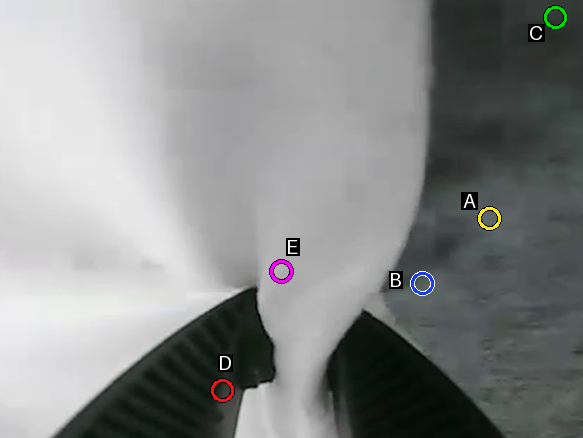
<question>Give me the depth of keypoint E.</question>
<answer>The z-distance from the camera to keypoint E is 5.0 inches.</answer>
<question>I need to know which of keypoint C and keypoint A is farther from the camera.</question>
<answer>Between keypoint C and keypoint A, the greater distance from the camera belongs to keypoint A.</answer>
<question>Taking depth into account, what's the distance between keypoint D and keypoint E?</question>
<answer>Going straight from keypoint D to keypoint E covers 1.3 inches.</answer>
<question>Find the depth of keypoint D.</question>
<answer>The image puts keypoint D at a depth of 4.0 inches.</answer>
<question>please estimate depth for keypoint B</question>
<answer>Seen from the camera, keypoint B lies at a depth of 5.4 inches.</answer>
